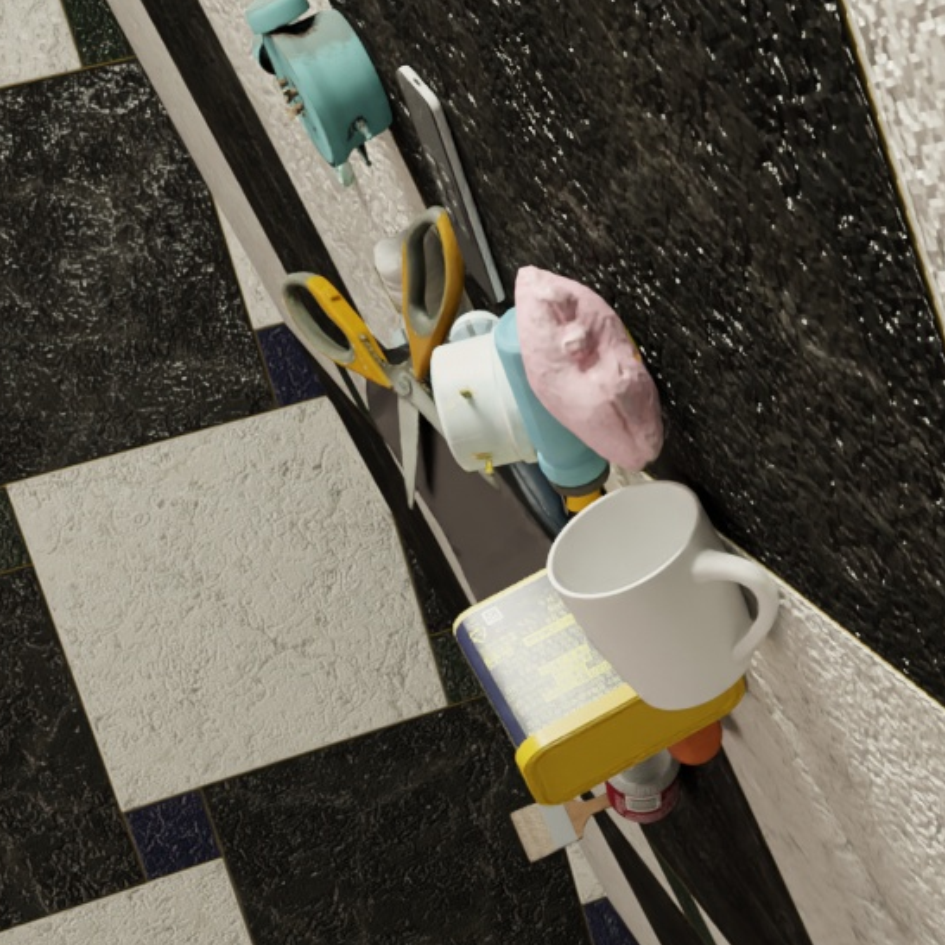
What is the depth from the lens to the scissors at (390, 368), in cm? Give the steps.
Opposite edges: (416, 218), (414, 503)
True span parallel to the image plane: about 18.5 cm
Span in the image = sqrt((416 - 414)^2 + (503 - 218)^2) = 285 px
Focal length: about 1590 px
Distance from the camera = focal length * true span / span in the image = 1590 * 18.5 / 285 = 103.2 cm
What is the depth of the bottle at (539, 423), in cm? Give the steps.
Opposite edges: (497, 322), (600, 488)
True span parallel to the image plane: about 10.7 cm
Span in the image = sqrt((600 - 497)^2 + (488 - 322)^2) = 195 px
Distance from the camera = focal length * true span / span in the image = 1590 * 10.7 / 195 = 87.2 cm
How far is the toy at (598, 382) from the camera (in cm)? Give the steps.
Opposite edges: (527, 265), (642, 471)
True span parallel to the image plane: about 10.7 cm
Span in the image = sqrt((642 - 527)^2 + (471 - 265)^2) = 236 px
Distance from the camera = focal length * true span / span in the image = 1590 * 10.7 / 236 = 72.1 cm
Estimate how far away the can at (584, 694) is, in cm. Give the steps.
Opposite edges: (528, 791), (744, 679)
True span parallel to the image plane: about 13.8 cm
Span in the image = sqrt((744 - 528)^2 + (791 - 679)^2) = 243 px
Distance from the camera = focal length * true span / span in the image = 1590 * 13.8 / 243 = 90.3 cm
